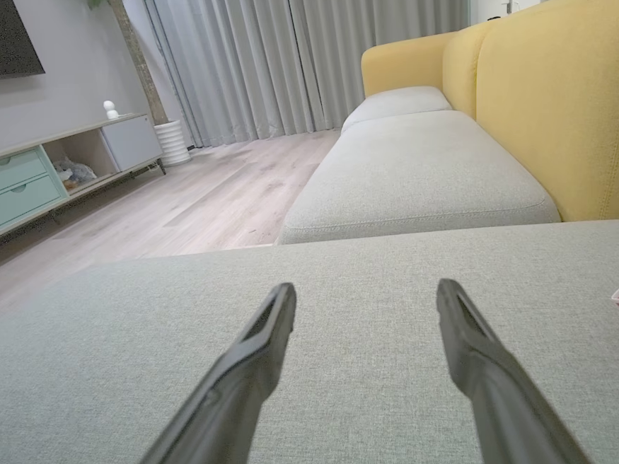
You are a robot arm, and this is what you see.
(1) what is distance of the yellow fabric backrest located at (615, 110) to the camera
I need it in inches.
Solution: 18 inches
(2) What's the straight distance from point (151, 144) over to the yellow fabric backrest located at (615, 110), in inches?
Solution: 122 inches
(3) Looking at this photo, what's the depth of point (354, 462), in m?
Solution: 0.21 metres
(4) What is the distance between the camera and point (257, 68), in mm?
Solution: 3731 millimetres
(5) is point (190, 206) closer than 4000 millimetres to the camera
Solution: Yes
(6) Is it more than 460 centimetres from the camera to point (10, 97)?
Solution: No
